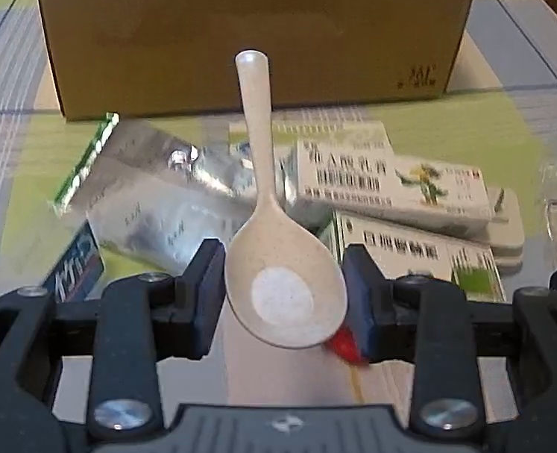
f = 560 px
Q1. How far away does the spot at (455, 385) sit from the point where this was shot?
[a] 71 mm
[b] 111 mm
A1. [a] 71 mm

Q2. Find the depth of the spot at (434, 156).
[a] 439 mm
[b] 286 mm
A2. [a] 439 mm

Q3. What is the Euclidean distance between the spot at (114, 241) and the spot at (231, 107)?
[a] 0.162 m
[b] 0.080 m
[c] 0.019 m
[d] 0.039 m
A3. [a] 0.162 m

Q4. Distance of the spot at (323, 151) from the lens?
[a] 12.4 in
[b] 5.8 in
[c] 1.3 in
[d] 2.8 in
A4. [a] 12.4 in

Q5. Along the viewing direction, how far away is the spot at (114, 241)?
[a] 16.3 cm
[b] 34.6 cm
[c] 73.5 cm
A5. [b] 34.6 cm

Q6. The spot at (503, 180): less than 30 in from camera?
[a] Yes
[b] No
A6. [a] Yes

